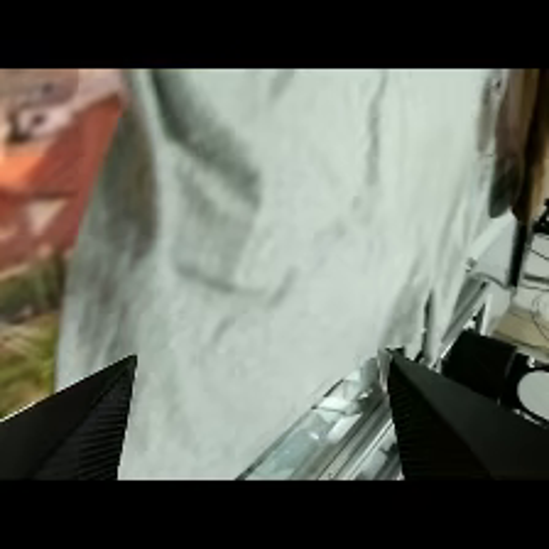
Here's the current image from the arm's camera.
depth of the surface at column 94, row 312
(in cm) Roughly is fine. It's 25 cm away.
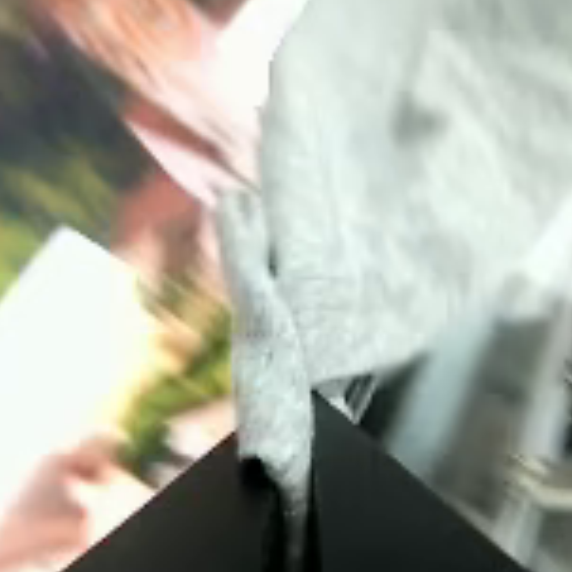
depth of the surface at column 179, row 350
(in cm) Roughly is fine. It's 63 cm away.
